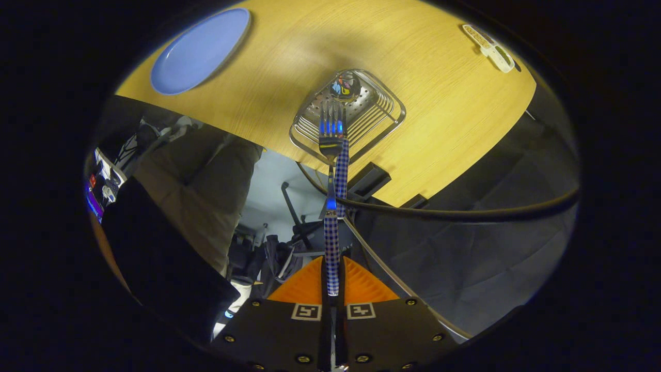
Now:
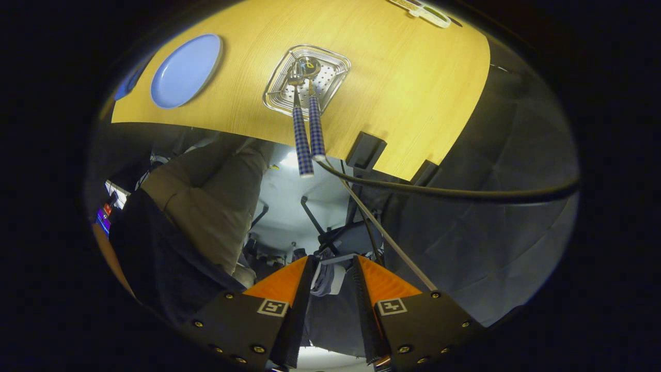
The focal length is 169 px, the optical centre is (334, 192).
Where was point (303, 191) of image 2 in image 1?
[285, 177]
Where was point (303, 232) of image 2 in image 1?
[277, 215]
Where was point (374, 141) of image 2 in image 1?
[380, 173]
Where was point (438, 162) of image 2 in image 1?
[428, 197]
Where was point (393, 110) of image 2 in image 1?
[409, 148]
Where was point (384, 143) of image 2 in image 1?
[389, 177]
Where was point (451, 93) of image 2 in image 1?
[469, 141]
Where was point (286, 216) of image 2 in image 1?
[264, 197]
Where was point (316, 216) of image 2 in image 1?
[294, 203]
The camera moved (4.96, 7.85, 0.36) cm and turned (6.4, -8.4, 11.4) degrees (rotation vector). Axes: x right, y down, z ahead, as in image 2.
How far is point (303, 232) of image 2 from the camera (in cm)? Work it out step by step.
In image 1: (277, 215)
Lens distortion: too large to triangulate
Estimated depth ≈ 157.9 cm
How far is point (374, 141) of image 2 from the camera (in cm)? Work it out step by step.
In image 1: (380, 173)
Lens distortion: too large to triangulate
Estimated depth ≈ 28.6 cm
